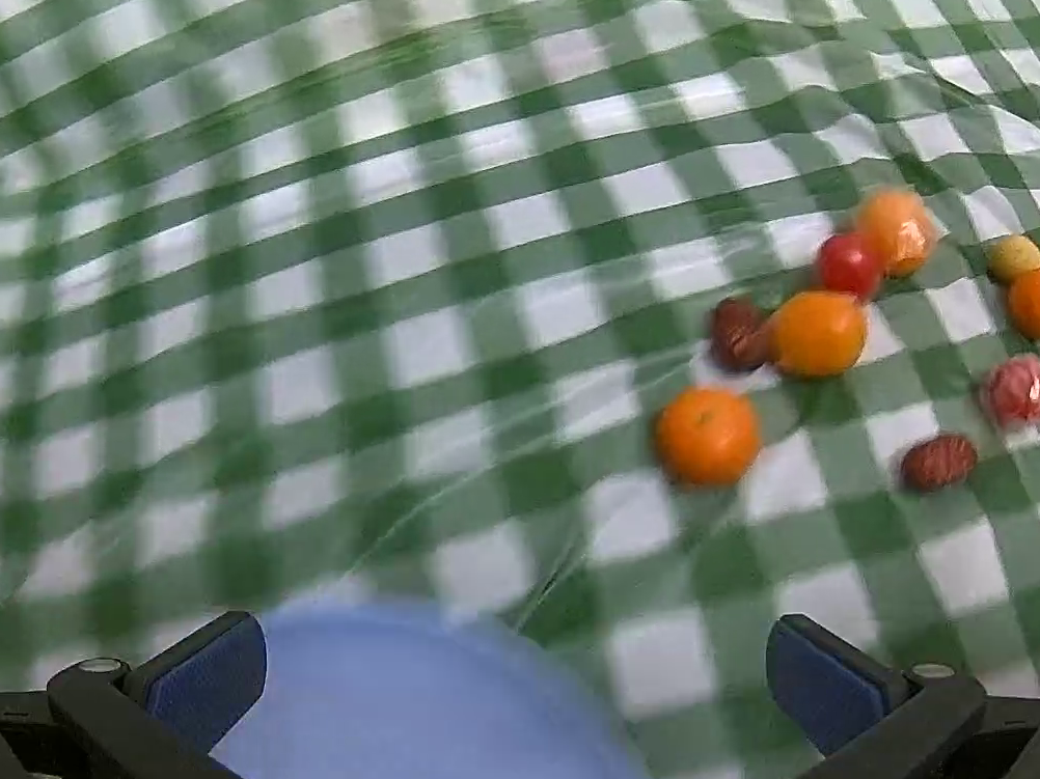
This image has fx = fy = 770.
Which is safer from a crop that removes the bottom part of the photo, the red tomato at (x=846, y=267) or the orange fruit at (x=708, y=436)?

the red tomato

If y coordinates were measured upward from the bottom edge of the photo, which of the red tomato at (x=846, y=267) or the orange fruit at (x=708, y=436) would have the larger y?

the red tomato

